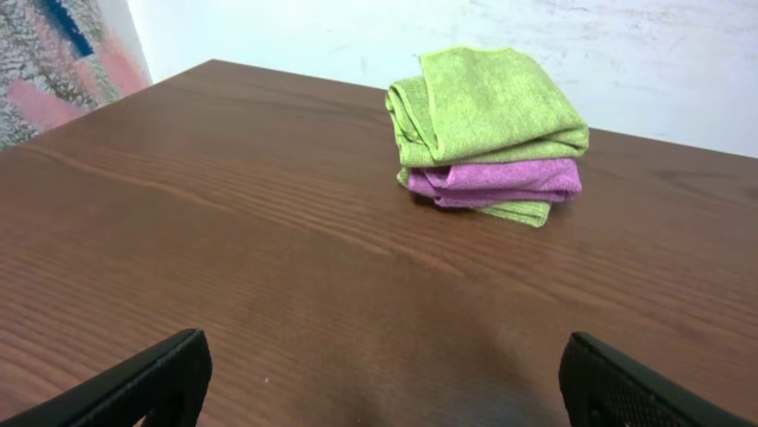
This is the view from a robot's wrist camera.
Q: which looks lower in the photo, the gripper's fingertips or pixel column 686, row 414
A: In the photo, pixel column 686, row 414 appears lower than the gripper's fingertips.
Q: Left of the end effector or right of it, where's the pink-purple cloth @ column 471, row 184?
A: Confirmed: right.
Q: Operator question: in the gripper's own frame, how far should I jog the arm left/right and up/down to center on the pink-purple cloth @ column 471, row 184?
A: You'd move 3.0 inches right and 1.9 inches down.
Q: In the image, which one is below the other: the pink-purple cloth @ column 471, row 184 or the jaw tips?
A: In the image, the jaw tips are below the pink-purple cloth @ column 471, row 184.
